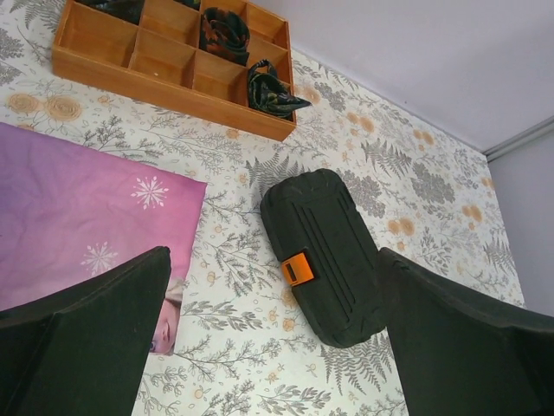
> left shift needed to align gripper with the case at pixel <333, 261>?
nope
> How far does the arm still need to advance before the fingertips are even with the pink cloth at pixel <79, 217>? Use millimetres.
Approx. 139 millimetres.
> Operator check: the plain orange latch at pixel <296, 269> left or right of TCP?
Confirmed: right.
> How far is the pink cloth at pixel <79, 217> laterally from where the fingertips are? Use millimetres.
Just about 206 millimetres to the left.
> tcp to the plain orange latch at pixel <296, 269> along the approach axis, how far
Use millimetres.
Close to 149 millimetres.
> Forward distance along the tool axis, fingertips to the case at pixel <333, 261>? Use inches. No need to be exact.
6 inches or so.
